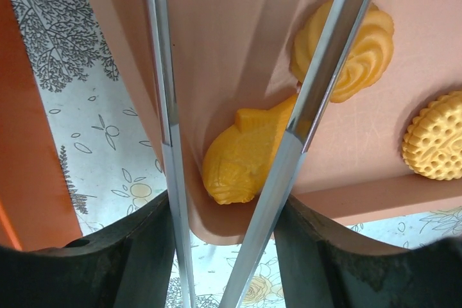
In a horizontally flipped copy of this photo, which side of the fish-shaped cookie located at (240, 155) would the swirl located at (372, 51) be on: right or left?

Left

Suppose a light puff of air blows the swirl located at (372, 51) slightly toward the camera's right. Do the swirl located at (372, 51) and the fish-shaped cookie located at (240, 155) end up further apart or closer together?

Further apart

